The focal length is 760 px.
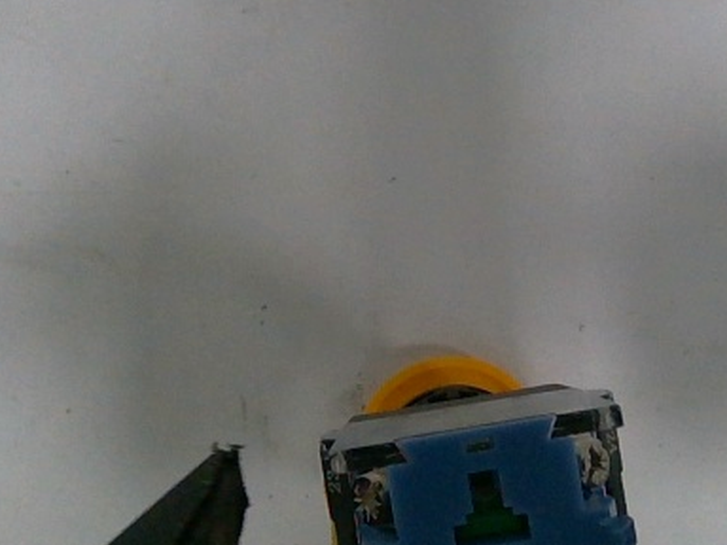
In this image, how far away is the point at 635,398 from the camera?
6.31 inches

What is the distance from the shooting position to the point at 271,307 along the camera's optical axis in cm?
16.5

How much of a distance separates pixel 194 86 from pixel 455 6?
0.199 ft

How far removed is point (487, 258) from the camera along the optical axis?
0.538 ft

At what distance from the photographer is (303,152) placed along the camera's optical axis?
6.60 inches

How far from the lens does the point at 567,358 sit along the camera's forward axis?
0.530 ft

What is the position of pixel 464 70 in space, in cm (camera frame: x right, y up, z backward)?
(2.3, 4.5, -16.8)

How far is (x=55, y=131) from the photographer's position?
0.558 feet

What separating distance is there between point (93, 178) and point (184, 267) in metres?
0.03

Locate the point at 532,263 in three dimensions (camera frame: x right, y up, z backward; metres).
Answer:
(0.037, 0.002, -0.164)

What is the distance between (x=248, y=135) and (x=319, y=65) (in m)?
0.02

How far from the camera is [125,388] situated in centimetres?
16.4

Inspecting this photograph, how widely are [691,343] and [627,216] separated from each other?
0.103ft

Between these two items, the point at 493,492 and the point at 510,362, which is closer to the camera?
the point at 493,492

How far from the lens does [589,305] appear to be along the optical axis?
0.16 meters

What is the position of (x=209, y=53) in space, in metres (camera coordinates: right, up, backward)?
(-0.034, 0.048, -0.171)

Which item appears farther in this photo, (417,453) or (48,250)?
(48,250)

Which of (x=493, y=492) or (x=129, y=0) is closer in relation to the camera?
(x=493, y=492)

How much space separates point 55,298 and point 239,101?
58 mm

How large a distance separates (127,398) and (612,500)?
10.9 centimetres

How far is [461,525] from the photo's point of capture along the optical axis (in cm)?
8.9
